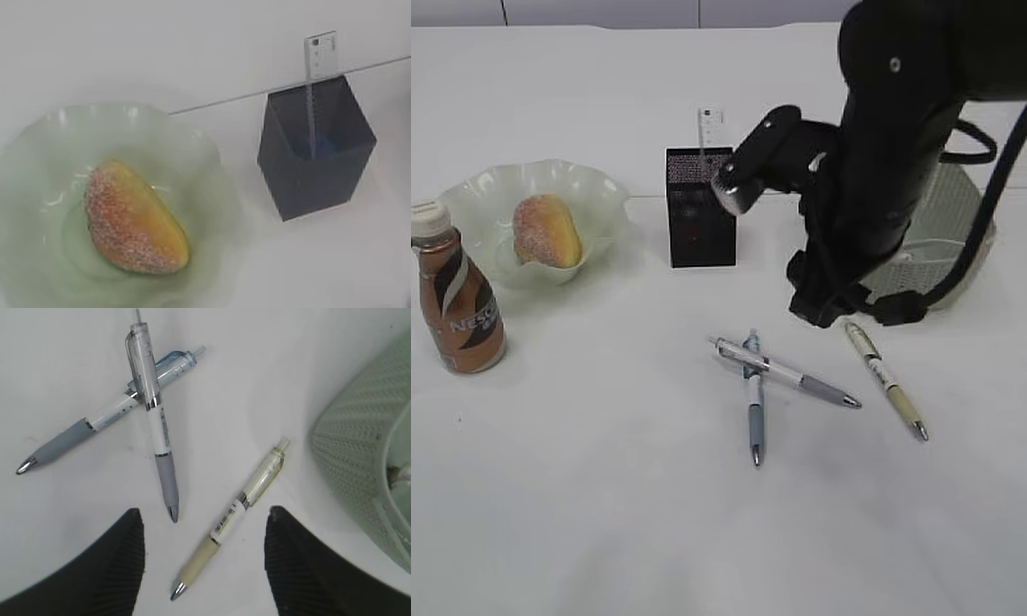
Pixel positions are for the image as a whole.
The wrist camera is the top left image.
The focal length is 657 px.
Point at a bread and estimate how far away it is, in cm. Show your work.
Pixel: (137, 219)
Edge pixels: (91, 175), (167, 274)
Size in pixels = √((167 - 91)² + (274 - 175)²) = 125 px
Actual size ≈ 10.6 cm
Depth = focal length × actual size / size in pixels = 657 × 10.6 / 125 = 55.7 cm
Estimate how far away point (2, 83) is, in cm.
66.6
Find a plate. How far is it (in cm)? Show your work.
Pixel: (13, 259)
Edge pixels: (5, 299), (208, 139)
Size in pixels = √((208 - 5)² + (299 - 139)²) = 258 px
Actual size ≈ 21.8 cm
Depth = focal length × actual size / size in pixels = 657 × 21.8 / 258 = 55.5 cm
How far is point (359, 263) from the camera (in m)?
0.61
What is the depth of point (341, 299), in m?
0.59
